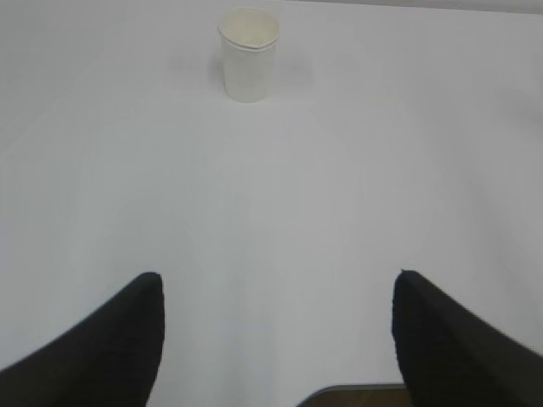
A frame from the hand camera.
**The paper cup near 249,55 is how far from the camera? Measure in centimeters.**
About 45.5 centimeters.

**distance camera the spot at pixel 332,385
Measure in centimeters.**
About 33.5 centimeters from the camera.

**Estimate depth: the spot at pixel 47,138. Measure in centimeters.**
Close to 45.7 centimeters.

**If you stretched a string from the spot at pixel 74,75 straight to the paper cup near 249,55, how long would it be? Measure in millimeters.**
I'd say 226 millimeters.

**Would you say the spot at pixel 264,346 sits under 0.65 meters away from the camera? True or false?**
True.

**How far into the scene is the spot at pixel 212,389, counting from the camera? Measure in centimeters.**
Looks like 32.6 centimeters.

